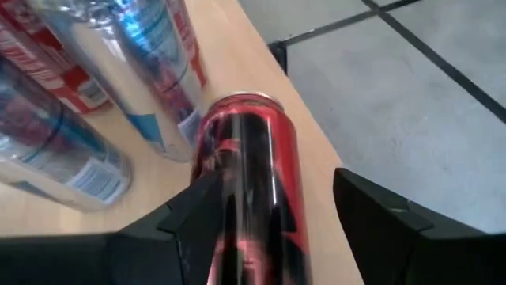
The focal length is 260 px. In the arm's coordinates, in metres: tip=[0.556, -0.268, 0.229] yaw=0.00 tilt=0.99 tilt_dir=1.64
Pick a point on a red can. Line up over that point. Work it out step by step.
Red can: pixel (253, 174)
Where the gripper would land: (278, 187)
Error right in the image: about -0.010 m
Error up in the image: about 0.004 m
Image right, in the arm's axes = (cos(yaw), sin(yaw)) = (cos(0.00), sin(0.00)) = (1.000, 0.000)
Image up, in the arm's axes = (-sin(yaw), cos(yaw)) = (0.000, 1.000)
Move = error right * image right + error up * image up = -0.010 * (1.000, 0.000) + 0.004 * (0.000, 1.000) = (-0.010, 0.004) m
New position = tip + move = (0.556, -0.268) + (-0.010, 0.004) = (0.546, -0.264) m
Distance to move = sqrt((-0.010)^2 + 0.004^2) = 0.011 m
Lined up already (within 0.02 m)? 0.011 < 0.02, so yes
